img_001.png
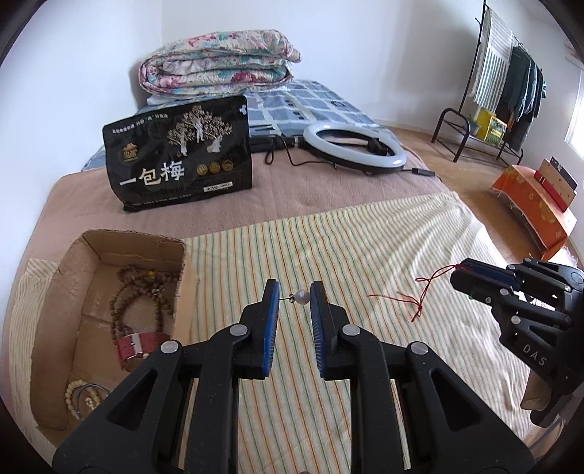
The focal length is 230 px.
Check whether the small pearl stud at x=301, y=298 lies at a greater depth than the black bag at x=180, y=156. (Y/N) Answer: N.
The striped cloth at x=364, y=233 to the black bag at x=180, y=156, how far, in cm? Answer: ~29.4 centimetres.
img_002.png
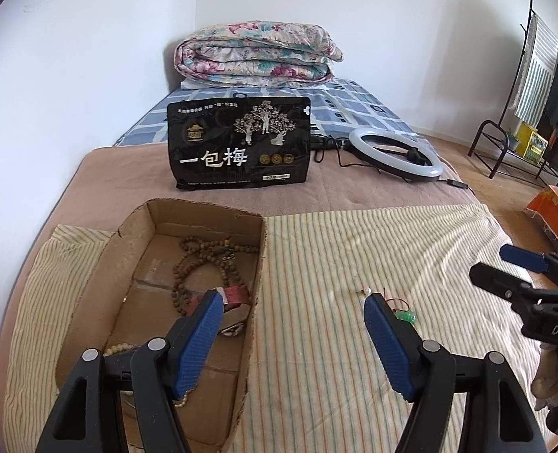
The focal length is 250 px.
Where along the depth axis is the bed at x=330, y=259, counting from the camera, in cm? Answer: ~31.8 centimetres.
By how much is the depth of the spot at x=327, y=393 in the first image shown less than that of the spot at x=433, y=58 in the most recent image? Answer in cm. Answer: 102.5 centimetres.
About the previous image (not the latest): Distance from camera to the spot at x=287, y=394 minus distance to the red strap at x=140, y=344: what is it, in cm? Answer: ~3.8 centimetres.
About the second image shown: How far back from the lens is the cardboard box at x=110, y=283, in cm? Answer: ~22.7 centimetres.
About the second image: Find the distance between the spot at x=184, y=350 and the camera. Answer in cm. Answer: ~7.2 centimetres.
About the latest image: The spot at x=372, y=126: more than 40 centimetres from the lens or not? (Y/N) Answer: Y.
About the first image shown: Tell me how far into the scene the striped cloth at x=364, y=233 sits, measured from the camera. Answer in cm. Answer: ~31.2 centimetres.
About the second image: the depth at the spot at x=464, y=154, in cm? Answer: ~150.7 centimetres.
